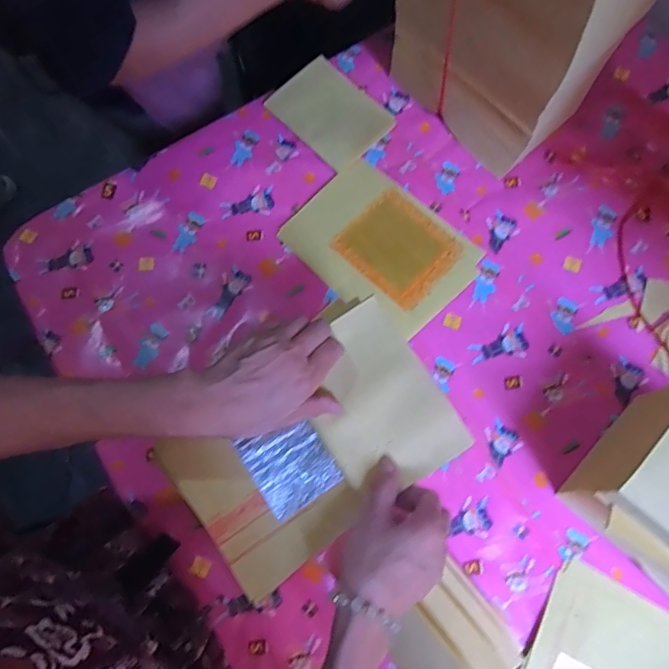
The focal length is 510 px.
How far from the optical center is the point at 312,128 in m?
0.72

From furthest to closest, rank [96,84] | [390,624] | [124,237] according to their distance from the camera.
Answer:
[96,84]
[124,237]
[390,624]

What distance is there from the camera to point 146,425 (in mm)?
365

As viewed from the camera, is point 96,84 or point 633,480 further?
point 96,84

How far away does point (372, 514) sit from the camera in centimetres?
39.8

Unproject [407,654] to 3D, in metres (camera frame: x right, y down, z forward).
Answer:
(0.072, 0.316, 0.498)

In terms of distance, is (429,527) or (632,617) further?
(632,617)

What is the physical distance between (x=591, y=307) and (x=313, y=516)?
458 millimetres

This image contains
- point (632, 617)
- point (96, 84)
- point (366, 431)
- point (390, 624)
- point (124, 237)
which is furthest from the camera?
point (96, 84)

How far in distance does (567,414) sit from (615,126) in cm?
41.4

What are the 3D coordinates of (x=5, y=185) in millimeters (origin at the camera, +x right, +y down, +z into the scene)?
(-962, -437, 1480)

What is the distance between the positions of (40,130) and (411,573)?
1852 mm

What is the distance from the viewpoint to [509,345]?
2.132 ft

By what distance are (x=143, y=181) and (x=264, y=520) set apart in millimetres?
508

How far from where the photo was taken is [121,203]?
700 millimetres

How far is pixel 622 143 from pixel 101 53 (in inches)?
29.75

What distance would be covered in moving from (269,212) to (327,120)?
0.16m

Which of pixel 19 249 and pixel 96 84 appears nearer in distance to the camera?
pixel 19 249

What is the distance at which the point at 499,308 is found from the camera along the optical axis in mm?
662

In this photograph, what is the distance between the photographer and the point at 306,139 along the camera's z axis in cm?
72.8

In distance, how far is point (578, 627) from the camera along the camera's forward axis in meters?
0.56

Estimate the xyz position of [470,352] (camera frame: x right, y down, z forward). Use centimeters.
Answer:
(17.5, 2.3, 64.9)

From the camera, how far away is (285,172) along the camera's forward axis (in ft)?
2.35
